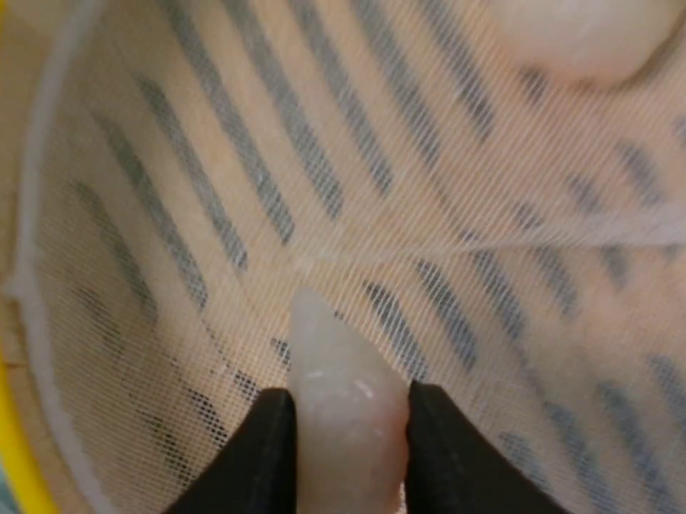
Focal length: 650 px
Operator: Checking: how far is the spot at (677, 268) from my camera right now? Use a full sentence.
Robot: Along the camera's viewing axis, the spot at (677, 268) is 14.3 cm out.
Operator: Say the depth of the spot at (346, 130). Use a full sentence.
Robot: The estimated depth of the spot at (346, 130) from the camera is 14.7 cm.
Operator: How far is the spot at (417, 78) from me, looking through this camera? Use a full sentence.
Robot: The spot at (417, 78) lies at roughly 14.4 cm from the camera.
Operator: From where this photo was taken, how far away is the spot at (531, 450)? Use a full sentence.
Robot: From the lens, the spot at (531, 450) is about 14.8 cm away.
Operator: Now find how far the spot at (581, 443) is from the spot at (531, 450). Use a full sentence.
Robot: The real-world distance between the spot at (531, 450) and the spot at (581, 443) is approximately 1.1 cm.
Operator: Give an estimate of the distance between the spot at (589, 412) and the spot at (506, 268). Use a full sentence.
Robot: The segment joining the spot at (589, 412) and the spot at (506, 268) has a length of 3.8 cm.
Operator: Distance of the spot at (417, 78) relative to the spot at (346, 130)? Use a full sentence.
Robot: distance from the spot at (346, 130) to the spot at (417, 78) is roughly 1.9 cm
Operator: What is the depth value of the spot at (506, 268)? Use a full sentence.
Robot: From the viewpoint of this photo, the spot at (506, 268) is 14.6 cm away.
